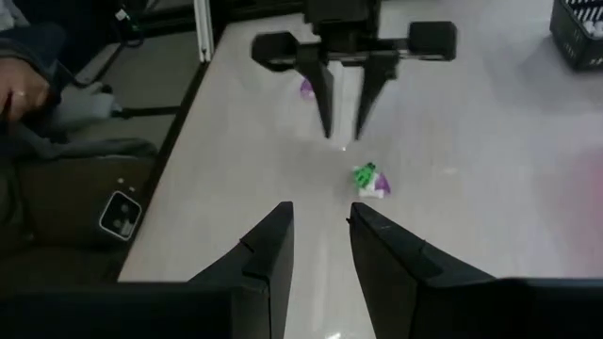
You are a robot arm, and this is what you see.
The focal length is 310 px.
**Should the jaws be shifted right to match up with the green trinket near x=368, y=177?
(A) No (B) Yes**
B

**How far to go forward till I'm level with the green trinket near x=368, y=177?
(A) 194 mm (B) 387 mm**
A

